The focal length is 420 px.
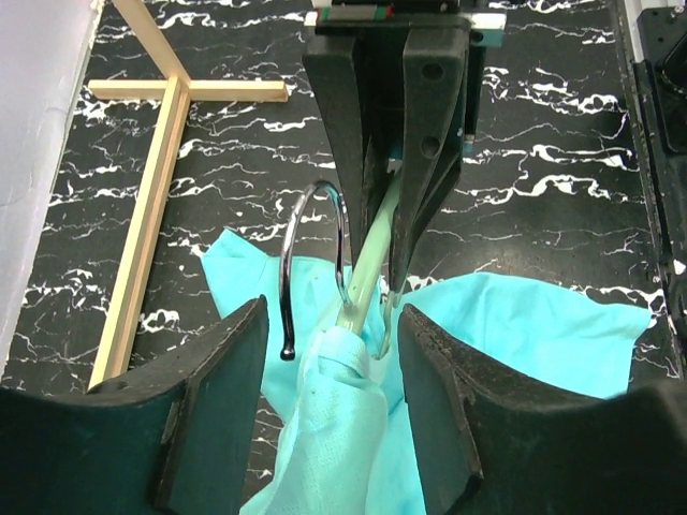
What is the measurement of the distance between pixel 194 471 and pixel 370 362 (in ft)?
0.362

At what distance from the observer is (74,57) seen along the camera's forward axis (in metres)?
0.594

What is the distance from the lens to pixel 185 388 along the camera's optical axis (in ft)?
0.248

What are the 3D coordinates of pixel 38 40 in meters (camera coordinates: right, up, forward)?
(-0.386, 0.286, 0.540)

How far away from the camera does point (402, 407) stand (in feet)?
1.277

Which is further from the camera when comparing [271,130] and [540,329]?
[271,130]

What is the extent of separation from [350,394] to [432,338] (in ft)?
0.209

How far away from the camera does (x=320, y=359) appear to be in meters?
0.170

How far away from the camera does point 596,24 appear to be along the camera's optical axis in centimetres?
51.5

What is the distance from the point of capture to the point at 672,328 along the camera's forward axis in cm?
40.0

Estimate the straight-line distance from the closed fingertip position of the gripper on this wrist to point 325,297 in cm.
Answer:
28.8

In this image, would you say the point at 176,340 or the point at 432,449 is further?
the point at 176,340

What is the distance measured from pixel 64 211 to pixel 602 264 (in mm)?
625

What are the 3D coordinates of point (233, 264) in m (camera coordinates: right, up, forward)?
(-0.113, -0.004, 0.465)

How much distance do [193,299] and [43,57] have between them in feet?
1.298

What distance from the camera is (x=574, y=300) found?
1.302 feet

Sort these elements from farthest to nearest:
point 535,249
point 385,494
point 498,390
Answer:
point 535,249 > point 385,494 > point 498,390

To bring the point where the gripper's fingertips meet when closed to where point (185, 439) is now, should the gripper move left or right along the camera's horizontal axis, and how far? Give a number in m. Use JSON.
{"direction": "left", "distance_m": 0.024}

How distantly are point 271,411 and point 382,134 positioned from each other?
309 mm

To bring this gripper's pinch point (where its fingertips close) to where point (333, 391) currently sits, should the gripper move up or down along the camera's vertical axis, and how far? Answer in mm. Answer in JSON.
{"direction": "down", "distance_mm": 31}

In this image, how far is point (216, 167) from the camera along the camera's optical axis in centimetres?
51.6

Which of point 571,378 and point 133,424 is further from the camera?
point 571,378

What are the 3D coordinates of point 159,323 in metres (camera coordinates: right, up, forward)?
(-0.195, -0.070, 0.464)

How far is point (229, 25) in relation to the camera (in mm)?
587

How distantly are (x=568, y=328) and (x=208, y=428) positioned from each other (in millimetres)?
402

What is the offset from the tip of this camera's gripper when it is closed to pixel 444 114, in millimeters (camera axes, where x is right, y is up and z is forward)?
(45, 77, 18)

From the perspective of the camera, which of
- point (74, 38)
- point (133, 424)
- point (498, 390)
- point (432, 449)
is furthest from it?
point (74, 38)
